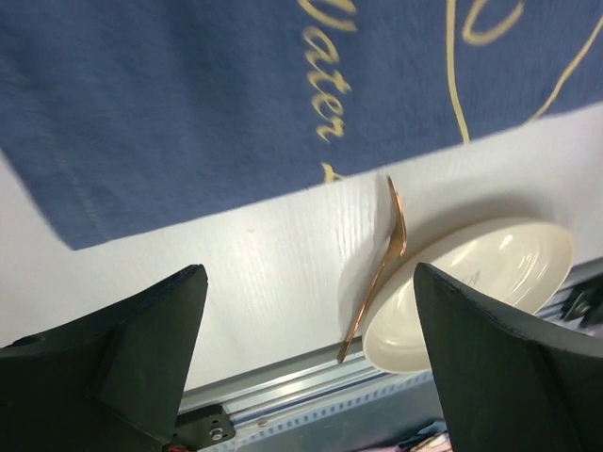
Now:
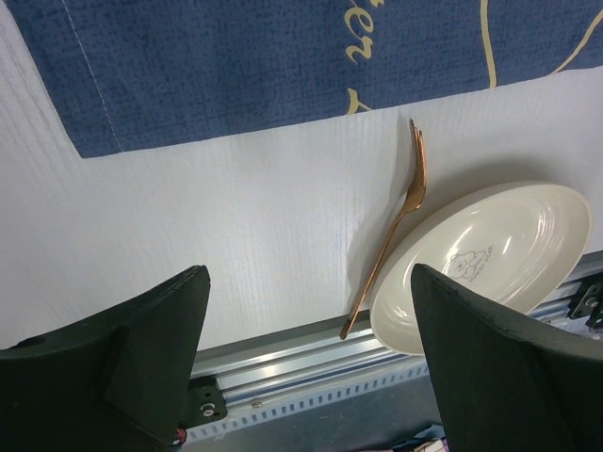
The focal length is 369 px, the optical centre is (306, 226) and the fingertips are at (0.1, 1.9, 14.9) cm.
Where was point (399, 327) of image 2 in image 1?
[390, 347]
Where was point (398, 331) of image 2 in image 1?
[389, 352]
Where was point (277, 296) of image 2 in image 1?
[273, 333]
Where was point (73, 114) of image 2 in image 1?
[61, 220]
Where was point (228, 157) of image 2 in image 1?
[212, 230]
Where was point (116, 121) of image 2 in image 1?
[102, 218]
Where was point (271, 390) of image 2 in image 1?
[276, 409]
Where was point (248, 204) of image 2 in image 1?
[236, 265]
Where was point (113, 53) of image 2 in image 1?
[93, 164]
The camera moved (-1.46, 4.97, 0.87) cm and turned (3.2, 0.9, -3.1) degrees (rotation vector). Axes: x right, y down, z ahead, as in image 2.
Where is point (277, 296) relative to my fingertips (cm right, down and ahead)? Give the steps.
Match in image 1: (273, 333)
Lens distortion: small
Without the rotation = (273, 333) rotated by (-3.2, -0.9, 3.1) degrees = (260, 354)
Shift in y = 354 - 296 = 58 px
Pixels from centre = 354 - 226 = 128 px
Depth = (focal length × move down - pixels from centre × move ahead) / shift = (369 × 4.97 - 128 × 0.87) / 58 = (1833.93 - 111.36) / 58 = 1722.57 / 58 = 29.7 cm
Right of the camera = (x - centre x) × depth / focal length = (277 - 306) × 29.7 / 369 = -2.3 cm
Down from the camera = (y - centre y) × depth / focal length = (296 - 226) × 29.7 / 369 = 5.6 cm
From the fingertips = (right, down, depth) - fingertips = (-2.3, 5.6, 29.7) - (0.1, 1.9, 14.9) = (-2.4, 3.7, 14.8) cm
Between the fingers? no
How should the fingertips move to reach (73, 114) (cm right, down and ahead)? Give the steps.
Match in image 1: (61, 220)
Lens distortion: small
Without the rotation = (61, 220) rotated by (-3.2, -0.9, 3.1) degrees = (53, 227)
Shift in y = 227 - 114 = 113 px
Pixels from centre = 227 - 226 = 1 px
Depth = (focal length × move down - pixels from centre × move ahead) / shift = (369 × 4.97 - 1 × 0.87) / 113 = (1833.93 - 0.87) / 113 = 1833.06 / 113 = 16.2 cm
Right of the camera ≈ -10.4 cm
Down from the camera ≈ -5.0 cm
From the fingertips = (right, down, depth) - fingertips = (-10.4, -5.0, 16.2) - (0.1, 1.9, 14.9) = (-10.5, -6.9, 1.3) cm
Between the fingers? no
